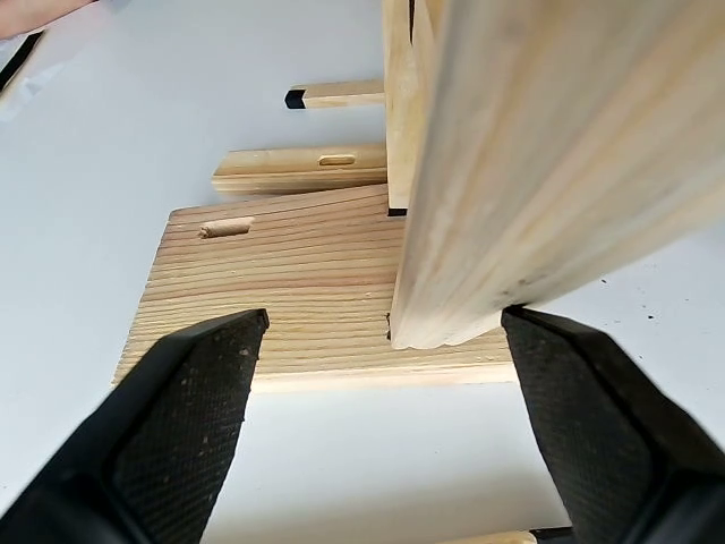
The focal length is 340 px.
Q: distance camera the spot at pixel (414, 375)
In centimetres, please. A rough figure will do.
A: 17cm.
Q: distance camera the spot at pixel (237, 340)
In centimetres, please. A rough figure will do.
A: 8cm.
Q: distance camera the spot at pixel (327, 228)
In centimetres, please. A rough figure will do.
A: 21cm.
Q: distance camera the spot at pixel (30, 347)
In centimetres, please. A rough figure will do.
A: 25cm.
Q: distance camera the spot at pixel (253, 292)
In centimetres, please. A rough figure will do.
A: 20cm.
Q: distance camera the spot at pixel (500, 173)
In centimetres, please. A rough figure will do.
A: 6cm.
